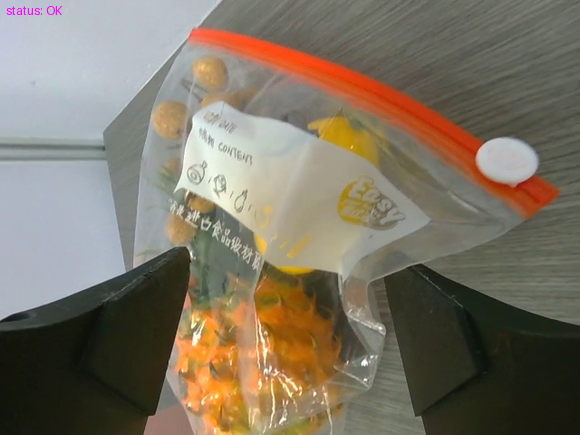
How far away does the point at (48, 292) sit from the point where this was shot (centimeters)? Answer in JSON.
{"value_cm": 54.9}

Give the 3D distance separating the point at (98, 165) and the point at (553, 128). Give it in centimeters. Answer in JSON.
{"value_cm": 65.1}

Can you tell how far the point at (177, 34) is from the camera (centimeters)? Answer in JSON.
{"value_cm": 33.7}

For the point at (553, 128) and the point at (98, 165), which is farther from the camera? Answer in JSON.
{"value": "point at (98, 165)"}

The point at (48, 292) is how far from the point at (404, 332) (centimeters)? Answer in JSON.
{"value_cm": 60.2}

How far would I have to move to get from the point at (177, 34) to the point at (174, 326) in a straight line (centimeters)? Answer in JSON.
{"value_cm": 30.4}

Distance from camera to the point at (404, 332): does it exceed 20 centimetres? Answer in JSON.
{"value": false}

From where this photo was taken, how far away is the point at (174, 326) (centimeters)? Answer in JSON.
{"value_cm": 13.4}

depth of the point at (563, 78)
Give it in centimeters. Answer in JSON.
{"value_cm": 14.1}

